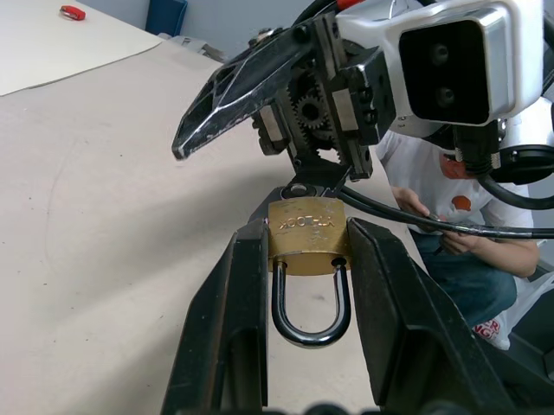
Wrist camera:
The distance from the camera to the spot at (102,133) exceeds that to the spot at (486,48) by 17.6 cm.
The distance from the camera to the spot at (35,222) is 18.7 cm.
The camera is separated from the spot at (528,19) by 10.8 cm.
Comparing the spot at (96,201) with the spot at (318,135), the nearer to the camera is the spot at (318,135).
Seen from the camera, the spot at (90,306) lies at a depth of 16.0 cm.
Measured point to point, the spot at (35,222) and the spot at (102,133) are 12.2 cm apart.
